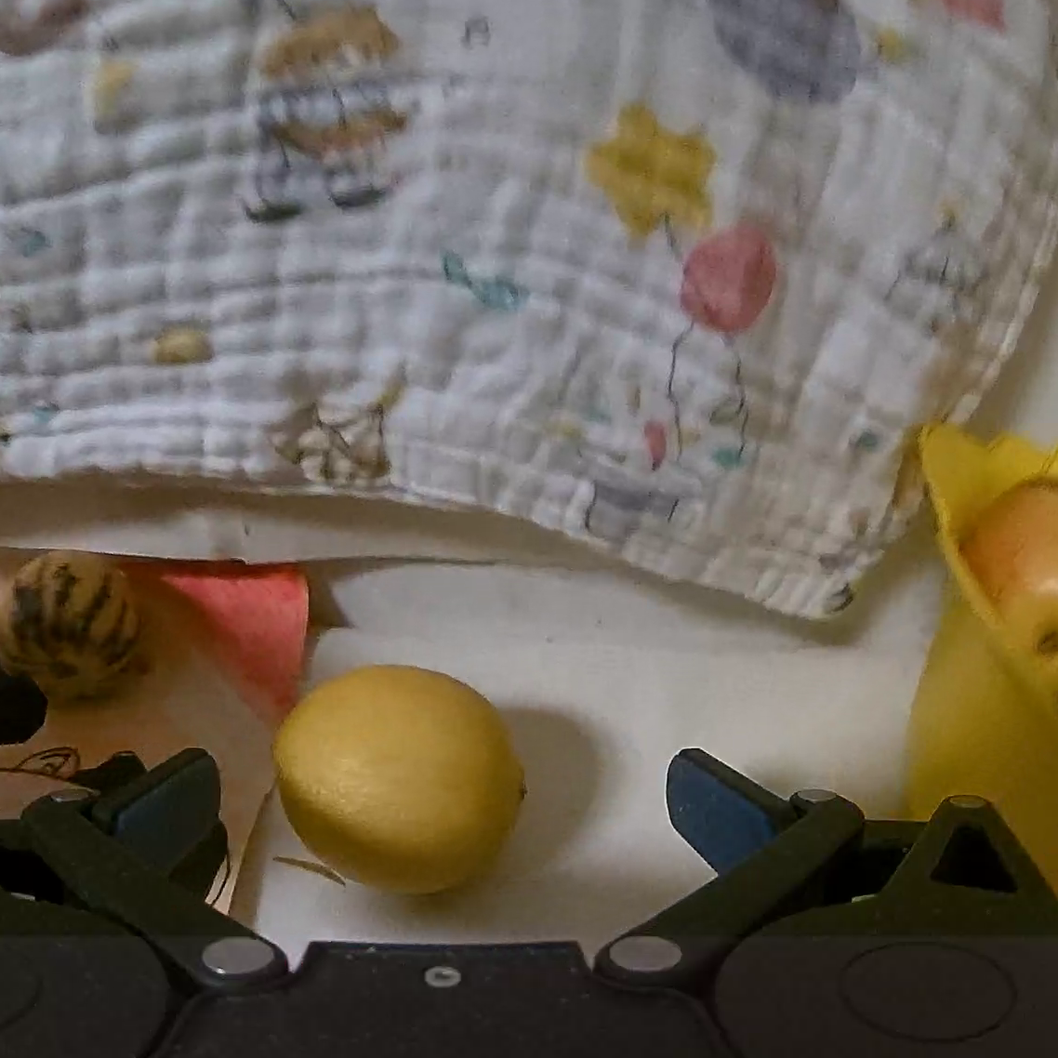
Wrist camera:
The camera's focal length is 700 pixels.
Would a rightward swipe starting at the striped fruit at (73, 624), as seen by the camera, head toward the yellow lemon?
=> Yes.
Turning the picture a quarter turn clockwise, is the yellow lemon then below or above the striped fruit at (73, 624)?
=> Below.
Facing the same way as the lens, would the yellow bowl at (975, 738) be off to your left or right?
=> Right.
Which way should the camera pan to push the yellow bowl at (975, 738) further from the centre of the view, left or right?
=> Left.
